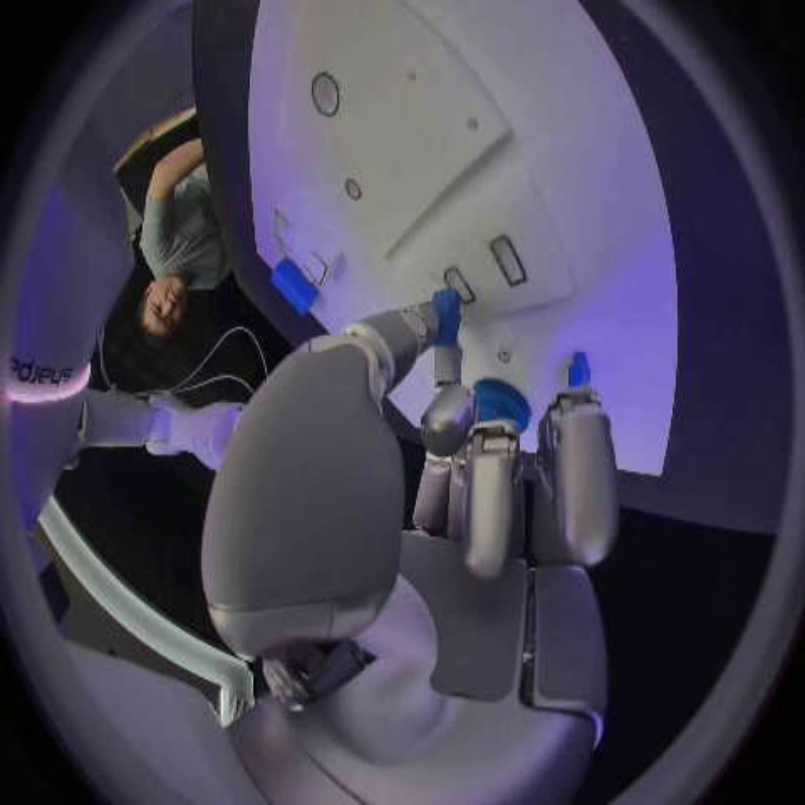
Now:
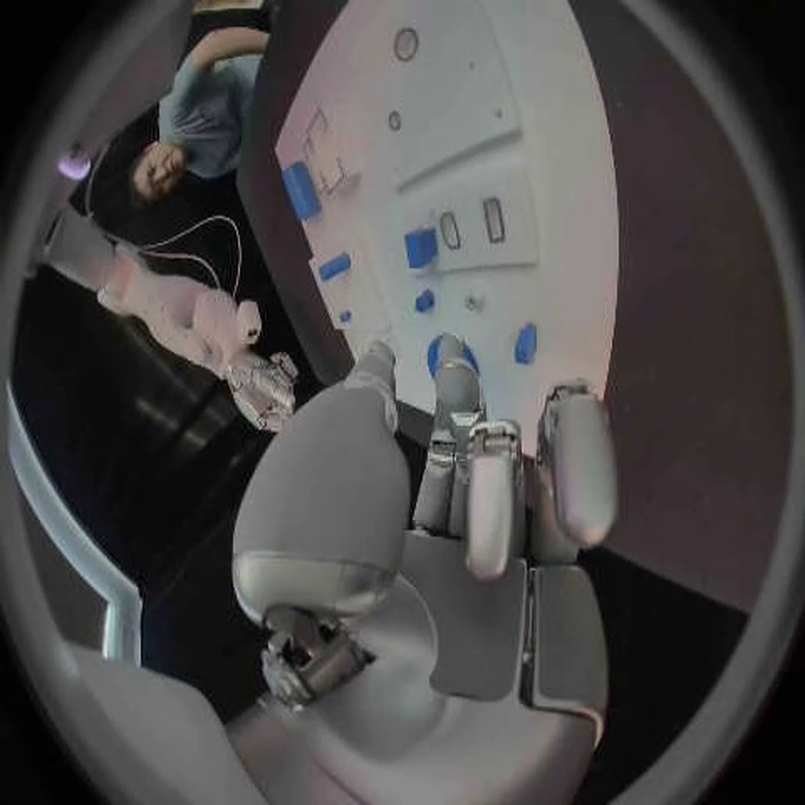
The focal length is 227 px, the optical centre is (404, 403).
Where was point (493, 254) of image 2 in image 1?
[517, 298]
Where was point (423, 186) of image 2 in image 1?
[413, 246]
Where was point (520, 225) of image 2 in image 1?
[543, 257]
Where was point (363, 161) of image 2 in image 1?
[340, 241]
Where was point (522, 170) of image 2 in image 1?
[526, 184]
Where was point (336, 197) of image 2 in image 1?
[329, 281]
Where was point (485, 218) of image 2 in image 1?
[497, 262]
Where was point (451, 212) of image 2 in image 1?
[454, 265]
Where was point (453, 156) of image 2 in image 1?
[434, 202]
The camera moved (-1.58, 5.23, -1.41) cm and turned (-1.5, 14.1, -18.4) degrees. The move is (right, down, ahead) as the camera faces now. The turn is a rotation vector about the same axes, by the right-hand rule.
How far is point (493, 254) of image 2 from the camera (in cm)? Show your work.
Same point in image 1: (517, 298)
Lens distortion: too large to triangulate
Depth by eye ≈ 13.8 cm
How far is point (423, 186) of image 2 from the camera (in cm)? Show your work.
Same point in image 1: (413, 246)
Lens distortion: too large to triangulate
Depth by eye ≈ 14.9 cm
